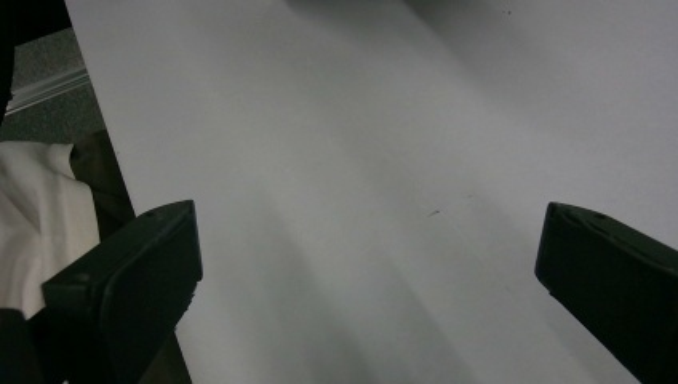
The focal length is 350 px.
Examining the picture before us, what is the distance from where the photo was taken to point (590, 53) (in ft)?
0.66

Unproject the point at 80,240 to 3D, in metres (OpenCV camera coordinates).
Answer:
(-0.183, 0.035, 0.245)

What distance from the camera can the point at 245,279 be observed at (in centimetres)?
15.0

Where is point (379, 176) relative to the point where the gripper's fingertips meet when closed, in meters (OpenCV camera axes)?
(0.011, -0.014, 0.058)

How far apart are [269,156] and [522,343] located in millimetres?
139

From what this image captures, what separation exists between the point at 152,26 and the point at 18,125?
47.08 inches

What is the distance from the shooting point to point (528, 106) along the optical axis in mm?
185

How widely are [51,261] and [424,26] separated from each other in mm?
293

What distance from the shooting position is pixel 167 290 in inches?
2.87

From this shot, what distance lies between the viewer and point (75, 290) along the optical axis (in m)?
0.05

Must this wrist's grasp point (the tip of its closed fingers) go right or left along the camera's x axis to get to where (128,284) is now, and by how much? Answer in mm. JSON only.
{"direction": "left", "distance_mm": 45}

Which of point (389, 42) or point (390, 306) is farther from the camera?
point (389, 42)

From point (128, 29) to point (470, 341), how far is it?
0.28 meters

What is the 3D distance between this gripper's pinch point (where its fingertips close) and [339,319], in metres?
0.05

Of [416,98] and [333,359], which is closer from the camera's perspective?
[333,359]

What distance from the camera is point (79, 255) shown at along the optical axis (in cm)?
24.0

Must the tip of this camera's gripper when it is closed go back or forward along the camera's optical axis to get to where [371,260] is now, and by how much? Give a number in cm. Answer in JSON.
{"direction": "forward", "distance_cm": 3.8}

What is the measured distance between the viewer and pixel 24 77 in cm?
115.3

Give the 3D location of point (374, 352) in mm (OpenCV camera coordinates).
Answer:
(14, 62, 133)

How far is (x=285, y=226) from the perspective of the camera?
0.16 metres

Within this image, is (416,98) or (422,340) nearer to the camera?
(422,340)

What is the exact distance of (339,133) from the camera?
18.4cm

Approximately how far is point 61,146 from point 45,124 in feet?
3.24

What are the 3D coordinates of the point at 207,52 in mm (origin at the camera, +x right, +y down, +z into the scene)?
(-85, -90, 224)

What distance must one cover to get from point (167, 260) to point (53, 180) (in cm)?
27.4
